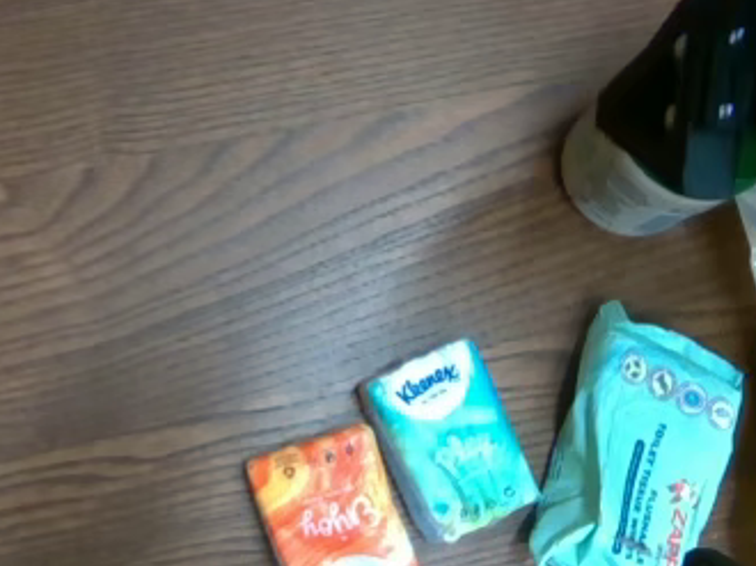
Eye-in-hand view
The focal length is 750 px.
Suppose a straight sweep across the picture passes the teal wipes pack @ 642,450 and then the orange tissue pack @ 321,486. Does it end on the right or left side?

Left.

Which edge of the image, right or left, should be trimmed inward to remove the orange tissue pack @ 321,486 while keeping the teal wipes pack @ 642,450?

Left.

